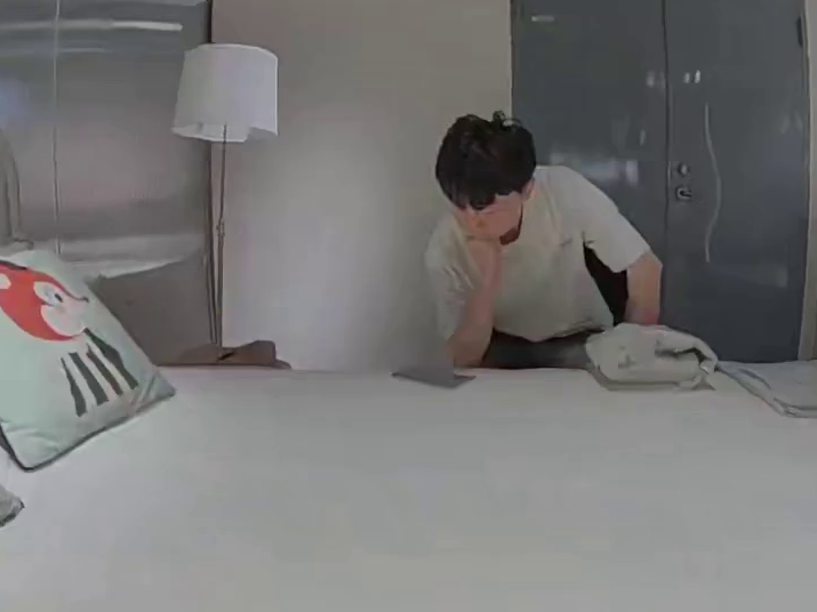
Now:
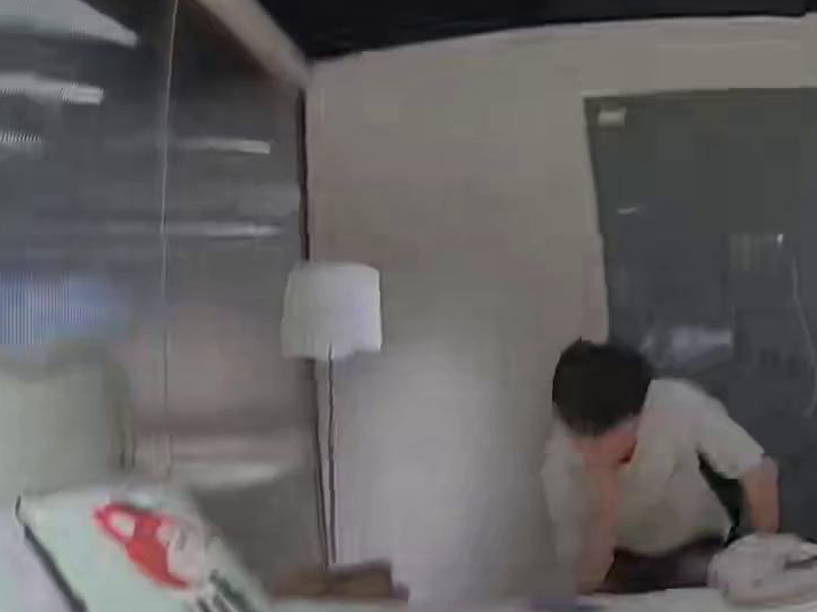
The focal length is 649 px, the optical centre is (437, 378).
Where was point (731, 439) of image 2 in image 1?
[619, 232]
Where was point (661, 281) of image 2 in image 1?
[570, 100]
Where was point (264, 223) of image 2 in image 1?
[166, 18]
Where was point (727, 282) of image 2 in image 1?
[635, 102]
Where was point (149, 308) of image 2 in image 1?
[39, 87]
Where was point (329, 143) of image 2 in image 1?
out of view
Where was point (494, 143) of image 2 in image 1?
out of view
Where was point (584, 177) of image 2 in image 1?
out of view
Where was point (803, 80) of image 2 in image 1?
out of view
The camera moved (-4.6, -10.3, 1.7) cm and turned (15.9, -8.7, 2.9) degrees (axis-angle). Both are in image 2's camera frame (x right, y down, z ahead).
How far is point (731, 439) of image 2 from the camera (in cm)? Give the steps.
In image 1: (619, 232)
Lens distortion: too large to triangulate
Estimated depth ≈ 134.8 cm
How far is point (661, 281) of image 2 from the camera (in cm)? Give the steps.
In image 1: (570, 100)
Lens distortion: too large to triangulate
Estimated depth ≈ 276.2 cm
